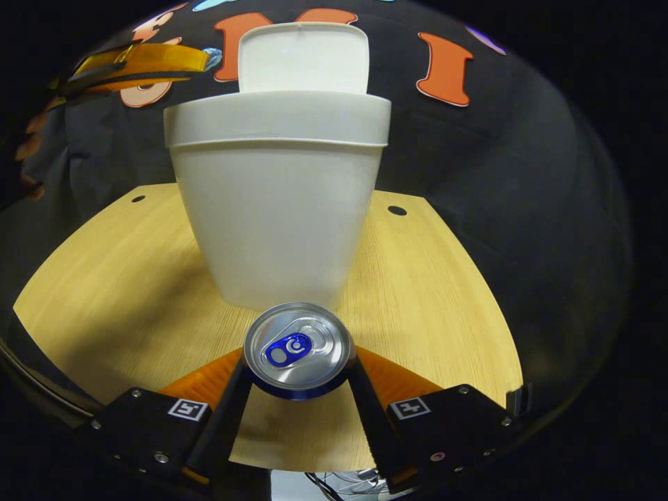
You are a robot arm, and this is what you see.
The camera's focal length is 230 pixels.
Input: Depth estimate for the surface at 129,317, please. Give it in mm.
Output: 204 mm
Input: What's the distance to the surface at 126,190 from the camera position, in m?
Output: 0.594 m
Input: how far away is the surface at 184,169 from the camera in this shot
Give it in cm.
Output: 13.8 cm
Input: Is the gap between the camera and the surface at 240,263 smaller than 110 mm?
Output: nope
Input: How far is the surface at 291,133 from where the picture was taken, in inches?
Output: 4.9 in
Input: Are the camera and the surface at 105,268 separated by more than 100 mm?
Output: yep
